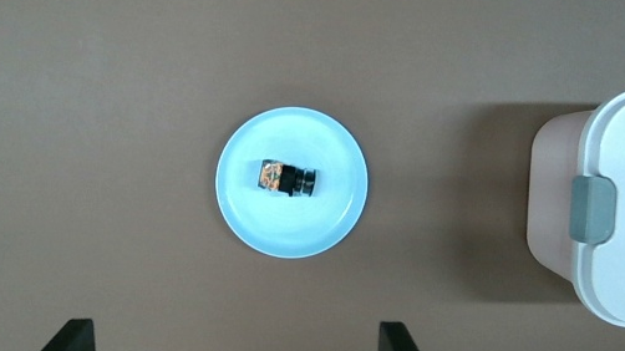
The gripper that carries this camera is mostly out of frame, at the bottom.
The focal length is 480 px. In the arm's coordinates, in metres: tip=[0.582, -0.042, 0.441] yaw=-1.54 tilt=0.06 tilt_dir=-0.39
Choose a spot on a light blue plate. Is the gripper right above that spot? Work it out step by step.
Light blue plate: at (252, 217)
Where the gripper would land: (251, 202)
Offset right in the image ≈ 0.000 m
Offset up in the image ≈ -0.019 m
Image right, in the arm's axes = (cos(yaw), sin(yaw)) = (cos(-1.54), sin(-1.54)) = (0.031, -1.000)
Image up, in the arm's axes = (-sin(yaw), cos(yaw)) = (1.000, 0.031)
Move = offset right · image right + offset up · image up = 0.000 · (0.031, -1.000) + (-0.019) · (1.000, 0.031) = (-0.019, -0.001) m
Target = tip + move = (0.582, -0.042) + (-0.019, -0.001) = (0.563, -0.043) m
Distance to move = √((-0.019)² + (-0.001)²) = 0.019 m
Lined up (within 0.02 m)? 0.019 < 0.02, so yes
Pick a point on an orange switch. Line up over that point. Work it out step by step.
Orange switch: at (286, 179)
Where the gripper would land: (251, 202)
Offset right in the image ≈ 0.044 m
Offset up in the image ≈ 0.030 m
Image right, in the arm's axes = (cos(yaw), sin(yaw)) = (cos(-1.54), sin(-1.54)) = (0.031, -1.000)
Image up, in the arm's axes = (-sin(yaw), cos(yaw)) = (1.000, 0.031)
Move = offset right · image right + offset up · image up = 0.044 · (0.031, -1.000) + 0.030 · (1.000, 0.031) = (0.031, -0.043) m
Target = tip + move = (0.582, -0.042) + (0.031, -0.043) = (0.613, -0.085) m
Distance to move = √(0.031² + (-0.043)²) = 0.053 m
Lined up before moving (within 0.02 m)? 0.053 ≥ 0.02, so no
